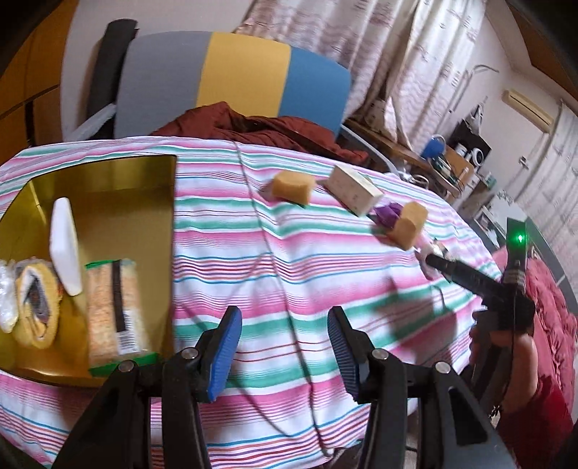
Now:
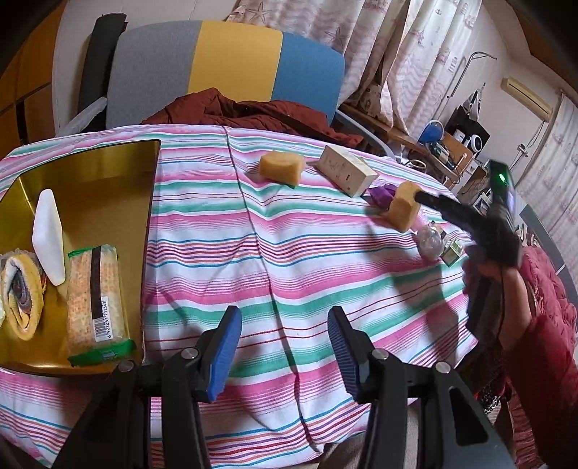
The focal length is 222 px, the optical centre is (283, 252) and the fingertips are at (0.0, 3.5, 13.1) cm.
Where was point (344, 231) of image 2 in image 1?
[353, 250]
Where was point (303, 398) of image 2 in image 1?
[317, 406]
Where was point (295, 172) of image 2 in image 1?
[306, 192]
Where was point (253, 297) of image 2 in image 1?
[270, 313]
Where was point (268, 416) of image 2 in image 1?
[284, 423]
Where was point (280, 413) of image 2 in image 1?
[296, 420]
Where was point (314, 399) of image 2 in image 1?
[326, 407]
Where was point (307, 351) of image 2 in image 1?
[319, 363]
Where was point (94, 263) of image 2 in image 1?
[114, 277]
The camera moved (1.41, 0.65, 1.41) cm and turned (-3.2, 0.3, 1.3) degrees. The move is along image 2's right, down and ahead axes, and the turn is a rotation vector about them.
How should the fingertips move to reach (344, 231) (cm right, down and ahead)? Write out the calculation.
Match in image 1: (353, 250)
Lens distortion: small
Without the rotation = (353, 250) rotated by (3.2, -0.3, -1.3) degrees = (352, 236)
Parallax in x = 352 - 344 = 8 px, too small to triangulate
Estimated depth ≈ 28.9 cm
Right of the camera ≈ 8.2 cm
Down from the camera ≈ -2.8 cm
From the fingertips = (right, down, depth) - fingertips = (8.2, -2.8, 28.9) - (0.0, 3.5, 13.1) = (8.2, -6.3, 15.8) cm
Between the fingers? no
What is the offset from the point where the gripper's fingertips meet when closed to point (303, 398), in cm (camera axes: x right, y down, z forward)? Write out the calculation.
Match in image 1: (317, 406)
Lens distortion: too large to triangulate
Estimated depth ≈ 14.2 cm
Right of the camera ≈ 1.5 cm
Down from the camera ≈ 11.1 cm
From the fingertips = (right, down, depth) - fingertips = (1.5, 11.1, 14.2) - (0.0, 3.5, 13.1) = (1.5, 7.6, 1.1) cm
Between the fingers? no
